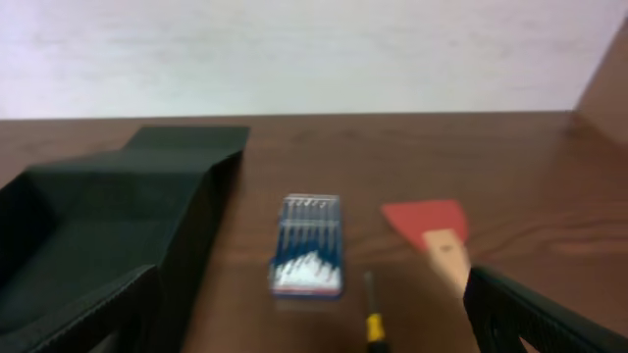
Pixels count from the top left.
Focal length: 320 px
Suppose a grasp at the current spot misses the orange scraper. Seen from the camera, which side of the orange scraper did the empty grasp land on, left or right?
=> left
Would the orange scraper be on the left or right hand side of a person facing the camera head-on?
=> left
